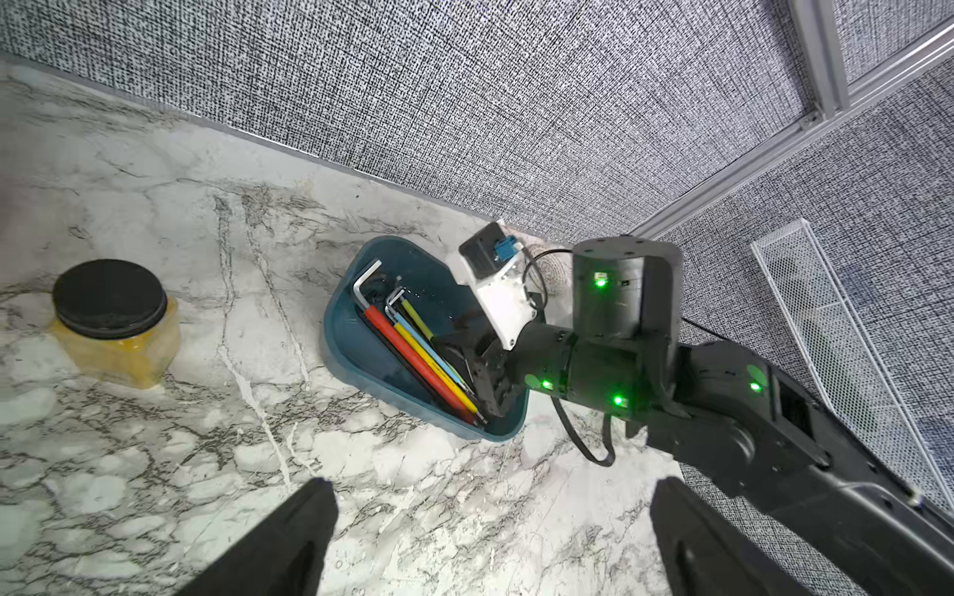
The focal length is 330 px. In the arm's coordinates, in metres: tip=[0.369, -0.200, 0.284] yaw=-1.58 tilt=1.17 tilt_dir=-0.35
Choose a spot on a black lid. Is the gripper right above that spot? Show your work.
Black lid: pixel (117, 330)
Spot straight below the gripper: (285, 521)
Error right in the picture ≈ -0.129 m
Error up in the picture ≈ 0.079 m
Picture right, in the arm's axes = (cos(yaw), sin(yaw)) = (cos(-1.58), sin(-1.58)) = (-0.009, -1.000)
Picture up, in the arm's axes = (-sin(yaw), cos(yaw)) = (1.000, -0.009)
Move = error right × picture right + error up × picture up = -0.129 × (-0.009, -1.000) + 0.079 × (1.000, -0.009) = (0.080, 0.128) m
New position = tip + move = (0.369, -0.200) + (0.080, 0.128) = (0.449, -0.072) m
Length of the move = √(0.080² + 0.128²) = 0.151 m
Lined up (within 0.02 m)? 0.151 ≥ 0.02, so no
